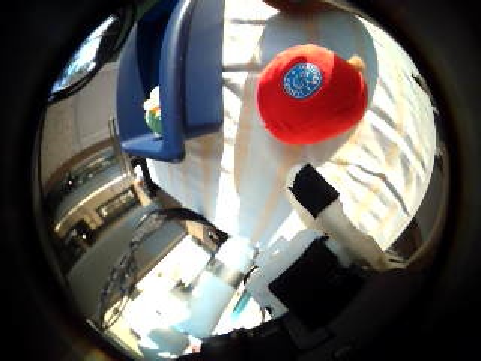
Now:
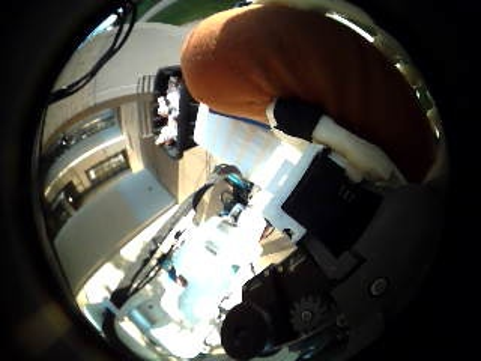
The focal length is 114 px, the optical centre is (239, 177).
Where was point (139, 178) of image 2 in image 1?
[149, 212]
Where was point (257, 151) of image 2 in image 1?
[201, 186]
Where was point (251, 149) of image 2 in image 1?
[194, 185]
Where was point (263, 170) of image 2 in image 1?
[219, 213]
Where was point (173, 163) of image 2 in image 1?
hidden
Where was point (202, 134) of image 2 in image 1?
[153, 172]
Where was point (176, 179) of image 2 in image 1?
hidden
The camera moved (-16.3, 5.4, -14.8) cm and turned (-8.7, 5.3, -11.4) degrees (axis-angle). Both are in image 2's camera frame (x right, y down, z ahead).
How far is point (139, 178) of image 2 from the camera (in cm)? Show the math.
Match in image 1: (149, 212)
Lens distortion: too large to triangulate
Depth by eye ≈ 316.2 cm
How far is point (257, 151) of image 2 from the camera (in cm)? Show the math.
Match in image 1: (201, 186)
Lens distortion: small
Corrected for the turn = (201, 186) rotated by (8.7, -5.3, 11.4) degrees = (189, 160)
Parallax in x = 189 - 257 = -68 px
Pixels from centre = 189 - 239 = -50 px
Depth = (focal length * move right - pixels from centre * move ahead) / parallax = (114 * (-16.3) - (-50) * (-14.8)) / (-68) = (-1858.2 - 740) / (-68) = -2598.2 / (-68) = 38.2 cm
